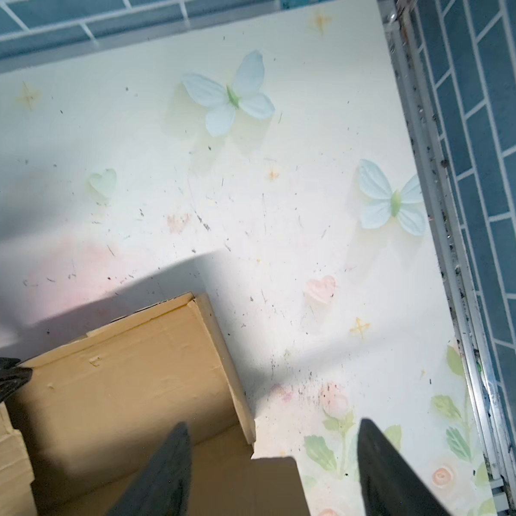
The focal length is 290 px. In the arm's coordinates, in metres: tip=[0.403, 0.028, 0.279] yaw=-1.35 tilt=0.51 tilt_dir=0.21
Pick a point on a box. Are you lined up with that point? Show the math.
Box: pixel (147, 375)
Where the gripper would land: (265, 324)
Gap right in the picture ~ -0.145 m
Gap up in the picture ~ -0.058 m
Picture right, in the arm's axes = (cos(yaw), sin(yaw)) = (cos(-1.35), sin(-1.35)) = (0.219, -0.976)
Picture up, in the arm's axes = (-sin(yaw), cos(yaw)) = (0.976, 0.219)
Move = gap right * picture right + gap up * picture up = -0.145 * (0.219, -0.976) + (-0.058) * (0.976, 0.219) = (-0.088, 0.129) m
New position = tip + move = (0.403, 0.028) + (-0.088, 0.129) = (0.315, 0.157) m
Distance to move = sqrt((-0.088)**2 + 0.129**2) = 0.156 m
Lined up (within 0.02 m)? 0.156 >= 0.02, so no
